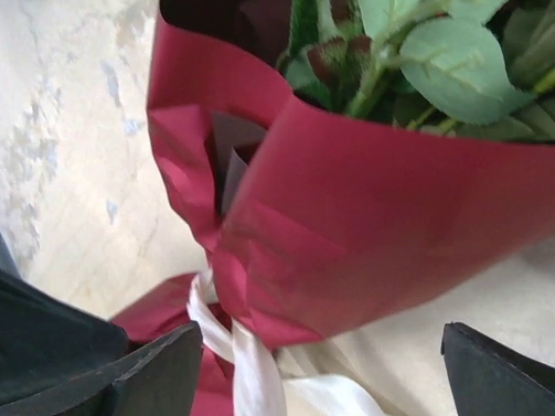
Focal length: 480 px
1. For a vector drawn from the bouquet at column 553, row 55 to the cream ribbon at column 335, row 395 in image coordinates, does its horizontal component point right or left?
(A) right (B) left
(B)
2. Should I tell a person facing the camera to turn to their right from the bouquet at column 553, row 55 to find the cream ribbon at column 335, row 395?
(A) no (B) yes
(B)
